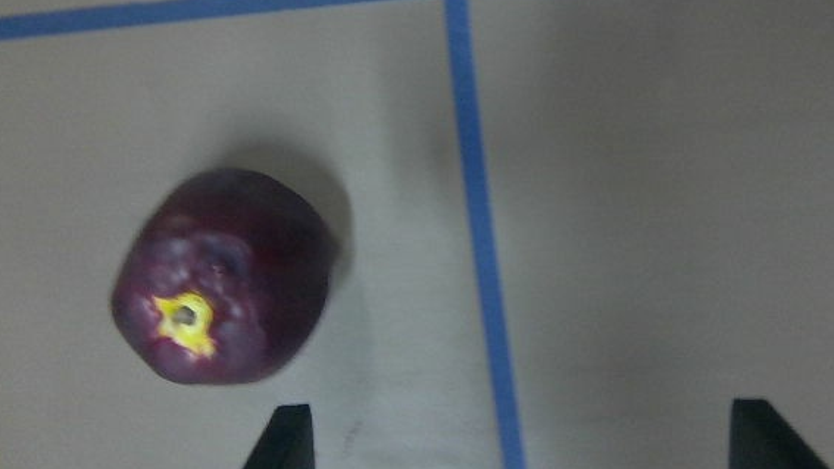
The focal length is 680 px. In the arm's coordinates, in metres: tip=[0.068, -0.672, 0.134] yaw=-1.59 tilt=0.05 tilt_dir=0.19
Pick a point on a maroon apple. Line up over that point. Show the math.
Maroon apple: at (222, 280)
Going straight down, the gripper lands at: (499, 285)
Offset right in the picture ≈ -0.096 m
Offset up in the picture ≈ 0.017 m
Picture right, in the arm's axes = (cos(yaw), sin(yaw)) = (cos(-1.59), sin(-1.59)) = (-0.019, -1.000)
Picture up, in the arm's axes = (-sin(yaw), cos(yaw)) = (1.000, -0.019)
Move = offset right × picture right + offset up × picture up = -0.096 × (-0.019, -1.000) + 0.017 × (1.000, -0.019) = (0.019, 0.096) m
Goal = tip + move = (0.068, -0.672) + (0.019, 0.096) = (0.087, -0.576) m
Length of the move = √(0.019² + 0.096²) = 0.098 m
Already lined up (within 0.02 m)? 0.098 ≥ 0.02, so no
